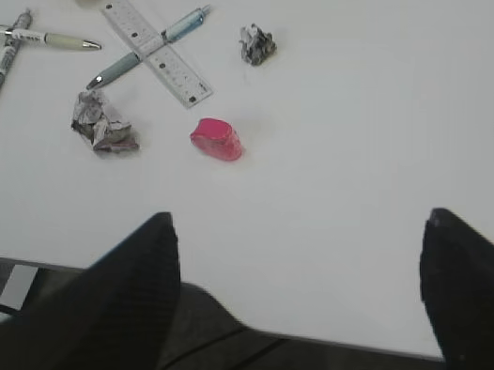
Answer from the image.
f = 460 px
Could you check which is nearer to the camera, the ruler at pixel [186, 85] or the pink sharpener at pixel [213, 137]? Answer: The pink sharpener.
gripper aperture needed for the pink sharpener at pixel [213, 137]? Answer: ~4.1 cm.
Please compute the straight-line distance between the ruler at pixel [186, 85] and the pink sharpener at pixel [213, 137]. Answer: ~9.7 cm.
